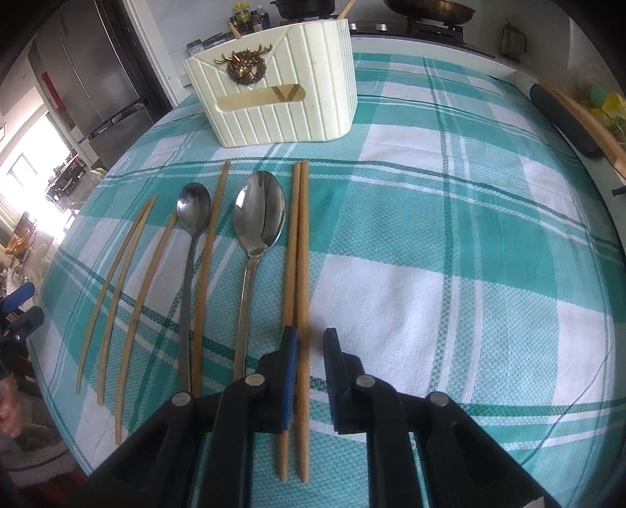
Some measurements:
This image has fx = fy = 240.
* **the spot at pixel (493, 185) z distance from camera:** 16 cm
* **the spot at pixel (232, 224) depth (from camera):** 18 cm
* **depth excess of the spot at pixel (358, 136) over the spot at pixel (340, 374):** 14 cm
